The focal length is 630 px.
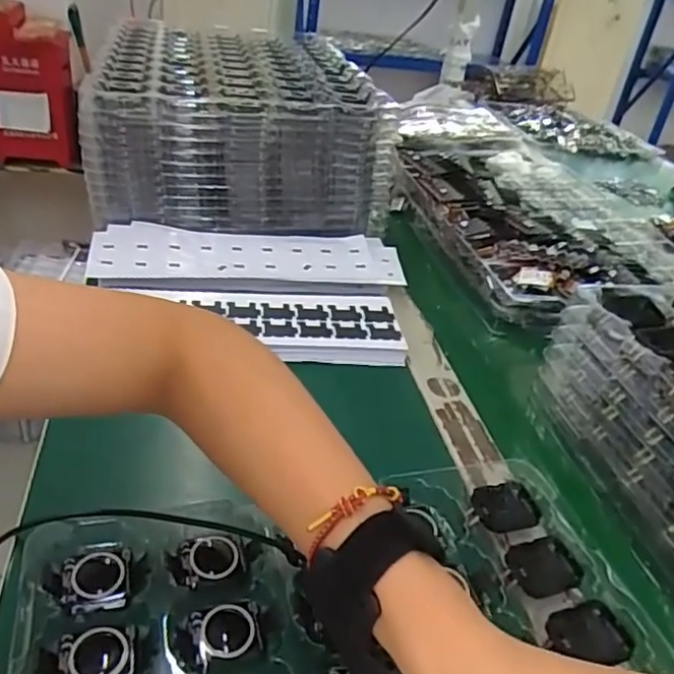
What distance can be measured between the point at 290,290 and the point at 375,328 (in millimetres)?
101

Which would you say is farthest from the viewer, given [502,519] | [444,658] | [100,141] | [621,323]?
[100,141]

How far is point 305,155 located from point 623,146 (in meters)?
0.927

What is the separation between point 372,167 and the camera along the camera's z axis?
71.9cm

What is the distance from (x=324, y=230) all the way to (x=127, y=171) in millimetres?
230

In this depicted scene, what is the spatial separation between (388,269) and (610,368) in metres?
0.269

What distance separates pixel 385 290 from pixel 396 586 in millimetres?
444

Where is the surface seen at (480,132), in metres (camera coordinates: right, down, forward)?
(0.285, -0.408, 1.244)

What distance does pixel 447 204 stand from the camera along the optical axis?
83.8 cm

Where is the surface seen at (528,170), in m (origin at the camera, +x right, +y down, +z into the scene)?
(0.325, -0.285, 1.069)

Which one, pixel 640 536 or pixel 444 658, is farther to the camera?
pixel 640 536

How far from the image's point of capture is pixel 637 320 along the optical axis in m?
0.487

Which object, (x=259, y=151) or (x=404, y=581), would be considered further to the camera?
(x=259, y=151)

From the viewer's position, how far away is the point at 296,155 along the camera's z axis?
2.219ft

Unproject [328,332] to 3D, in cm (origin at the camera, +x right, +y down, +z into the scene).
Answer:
(-0.8, -0.4, 58.4)

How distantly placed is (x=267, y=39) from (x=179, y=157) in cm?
49.3

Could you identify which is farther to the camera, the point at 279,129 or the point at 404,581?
the point at 279,129

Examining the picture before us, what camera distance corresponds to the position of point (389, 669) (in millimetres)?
279

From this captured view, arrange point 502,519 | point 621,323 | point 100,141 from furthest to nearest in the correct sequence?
point 100,141 > point 621,323 > point 502,519

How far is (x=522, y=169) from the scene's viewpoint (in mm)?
1060

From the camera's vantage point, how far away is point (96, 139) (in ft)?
2.085

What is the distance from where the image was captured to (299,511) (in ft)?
0.930

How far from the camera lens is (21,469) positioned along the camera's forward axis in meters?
1.365
